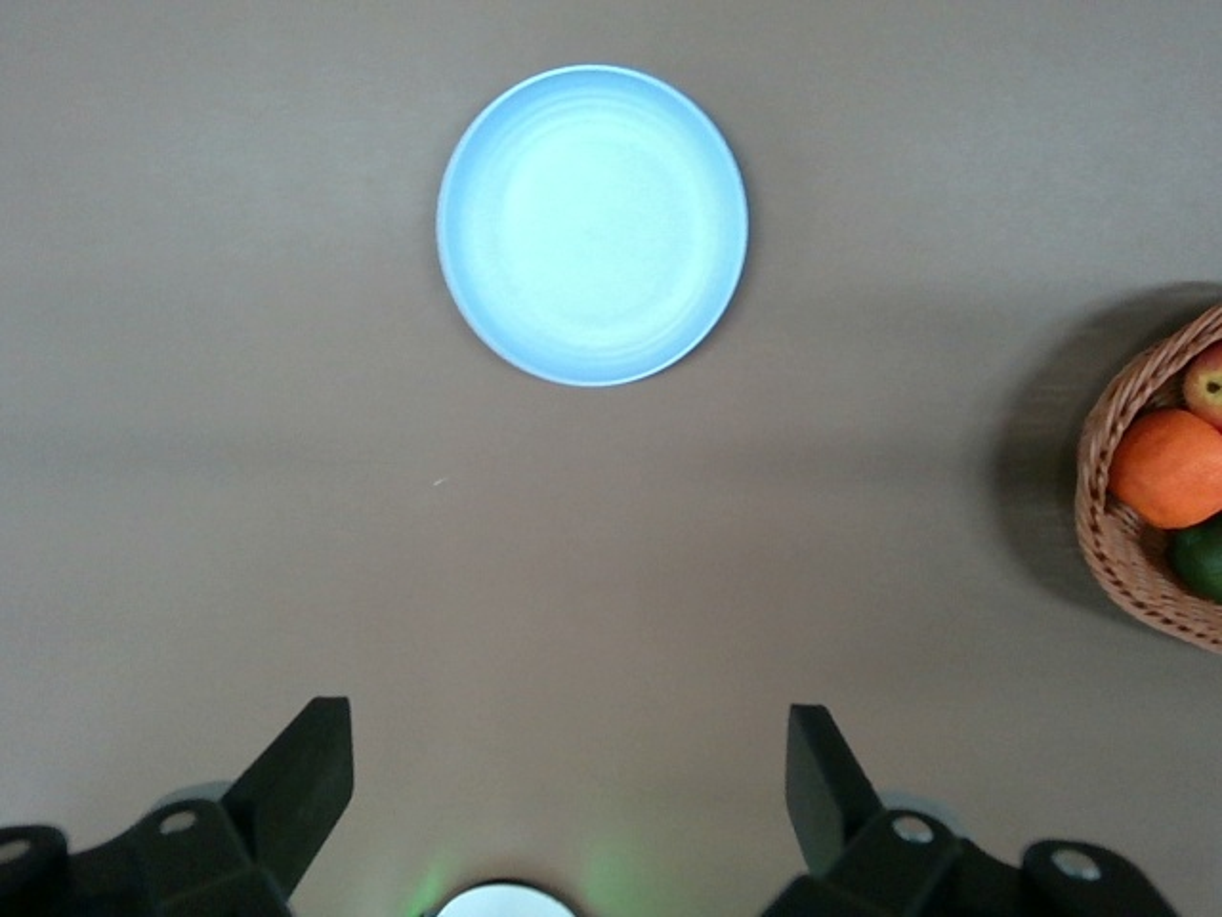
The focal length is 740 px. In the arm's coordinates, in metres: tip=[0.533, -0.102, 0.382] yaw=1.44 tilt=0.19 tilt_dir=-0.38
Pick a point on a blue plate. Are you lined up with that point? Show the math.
Blue plate: pixel (592, 209)
Going straight down, the gripper lands at: (625, 409)
Gap right in the picture ≈ -0.018 m
Gap up in the picture ≈ 0.138 m
Picture right, in the arm's axes = (cos(yaw), sin(yaw)) = (cos(1.44), sin(1.44)) = (0.130, 0.991)
Picture up, in the arm's axes = (-sin(yaw), cos(yaw)) = (-0.991, 0.130)
Move = gap right * picture right + gap up * picture up = -0.018 * (0.130, 0.991) + 0.138 * (-0.991, 0.130) = (-0.139, 0.000) m
Target = tip + move = (0.533, -0.102) + (-0.139, 0.000) = (0.394, -0.102) m
Length of the move = sqrt((-0.139)^2 + 0.000^2) = 0.139 m
Lined up (within 0.02 m)? 0.139 >= 0.02, so no
